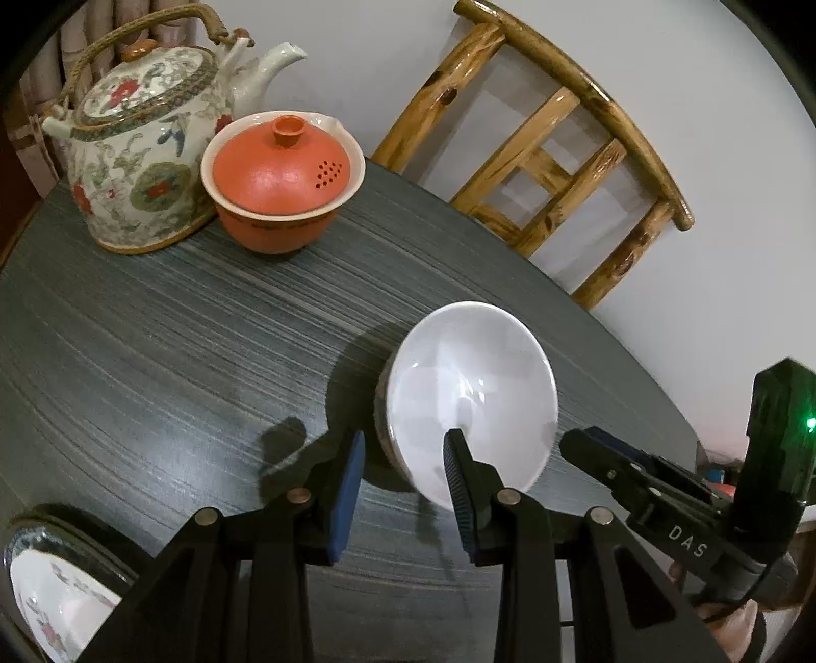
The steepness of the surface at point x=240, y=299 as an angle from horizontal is 0°.
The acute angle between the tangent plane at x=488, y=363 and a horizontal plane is 62°.
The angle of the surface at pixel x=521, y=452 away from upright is 16°.
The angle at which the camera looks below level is 60°.
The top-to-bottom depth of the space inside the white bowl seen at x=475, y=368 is 0.055m.
